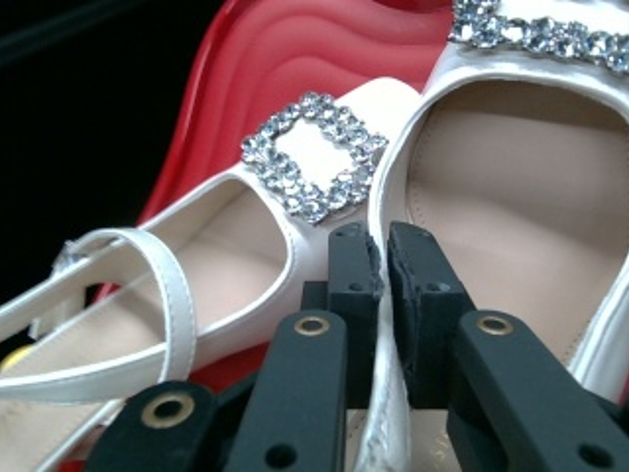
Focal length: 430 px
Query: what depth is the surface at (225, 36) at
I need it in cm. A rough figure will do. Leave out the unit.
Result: 26
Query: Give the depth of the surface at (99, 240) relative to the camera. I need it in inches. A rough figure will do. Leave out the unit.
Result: 6
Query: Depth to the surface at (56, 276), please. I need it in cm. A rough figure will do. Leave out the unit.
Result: 17
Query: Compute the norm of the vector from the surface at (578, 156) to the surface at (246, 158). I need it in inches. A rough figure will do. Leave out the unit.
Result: 4
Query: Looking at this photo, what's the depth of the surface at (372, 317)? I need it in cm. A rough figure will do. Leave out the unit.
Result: 8
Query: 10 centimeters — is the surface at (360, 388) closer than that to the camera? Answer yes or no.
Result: yes
